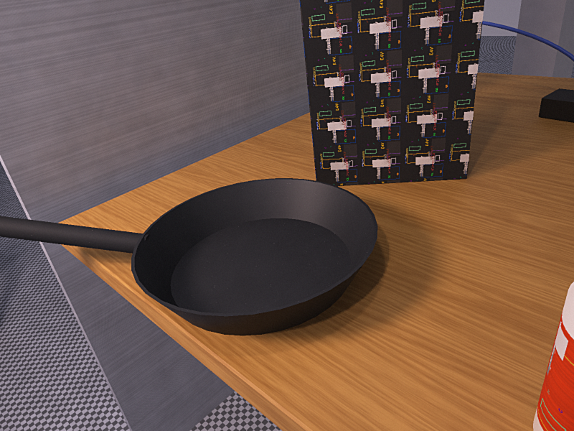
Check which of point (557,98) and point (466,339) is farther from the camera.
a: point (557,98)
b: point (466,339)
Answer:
a
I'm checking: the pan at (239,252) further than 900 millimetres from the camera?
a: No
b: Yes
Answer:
a
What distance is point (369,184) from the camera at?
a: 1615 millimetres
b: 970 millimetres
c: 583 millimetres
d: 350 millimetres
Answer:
c
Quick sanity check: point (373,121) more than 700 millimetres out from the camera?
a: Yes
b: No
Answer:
b
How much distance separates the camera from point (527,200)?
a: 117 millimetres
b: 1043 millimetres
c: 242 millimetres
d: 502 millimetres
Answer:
d
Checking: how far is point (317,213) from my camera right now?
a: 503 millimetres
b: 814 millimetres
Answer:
a
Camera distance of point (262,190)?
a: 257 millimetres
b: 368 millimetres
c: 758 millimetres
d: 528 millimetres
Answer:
d
